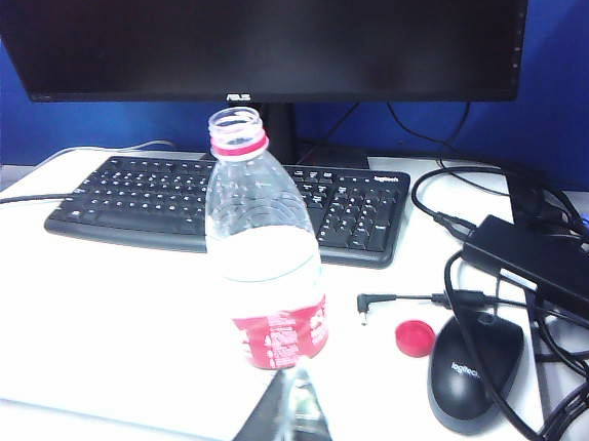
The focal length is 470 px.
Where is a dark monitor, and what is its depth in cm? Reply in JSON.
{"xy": [108, 25], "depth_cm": 53.9}
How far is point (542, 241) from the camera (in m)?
0.461
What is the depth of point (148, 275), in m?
0.510
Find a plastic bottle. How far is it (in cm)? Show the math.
Pixel: (261, 241)
Edge pixels: (209, 253), (309, 221)
Size in pixels = sqrt((309 - 209)^2 + (253 - 221)^2) = 105 px
Actual size ≈ 6.8 cm
Distance = focal length * actual size / size in pixels = 470 * 6.8 / 105 = 30.4 cm
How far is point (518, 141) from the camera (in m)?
0.662
